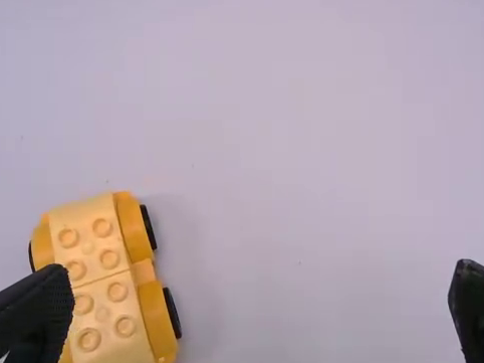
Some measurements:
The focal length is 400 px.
Compared with panning left, does panning the camera right carry less or more chance of the yellow car at pixel (126, 326) blocking the middle of the view?
Less
Pushing the yellow car at pixel (126, 326) rightward: does that bring it nearer the image centre?
Yes
